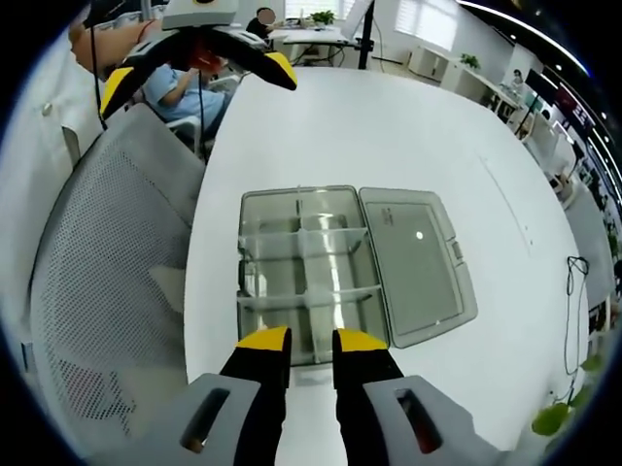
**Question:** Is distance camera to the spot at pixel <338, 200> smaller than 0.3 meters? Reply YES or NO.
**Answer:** YES

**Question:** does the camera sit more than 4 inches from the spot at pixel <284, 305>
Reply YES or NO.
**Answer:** YES

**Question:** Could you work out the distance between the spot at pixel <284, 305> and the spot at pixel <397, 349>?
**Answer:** 124 millimeters

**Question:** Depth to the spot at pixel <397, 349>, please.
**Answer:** 174 millimeters

